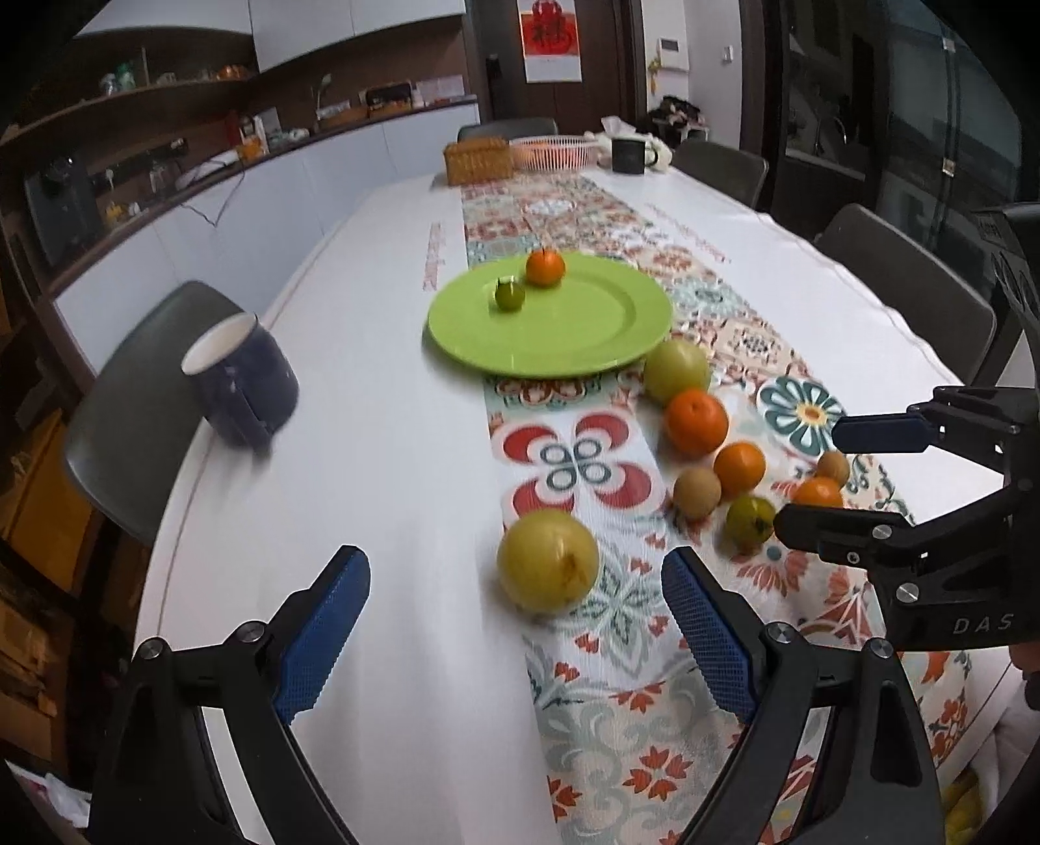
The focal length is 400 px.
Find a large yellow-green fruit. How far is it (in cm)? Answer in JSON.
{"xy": [546, 552], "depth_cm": 16.1}
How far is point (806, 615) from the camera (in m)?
0.161
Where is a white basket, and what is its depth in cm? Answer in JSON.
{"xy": [543, 153], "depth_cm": 80.9}
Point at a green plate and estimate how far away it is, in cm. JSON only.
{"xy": [608, 312], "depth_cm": 34.8}
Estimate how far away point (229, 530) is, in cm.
23.5
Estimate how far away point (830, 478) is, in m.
0.198
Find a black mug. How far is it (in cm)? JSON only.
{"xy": [626, 151], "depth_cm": 76.1}
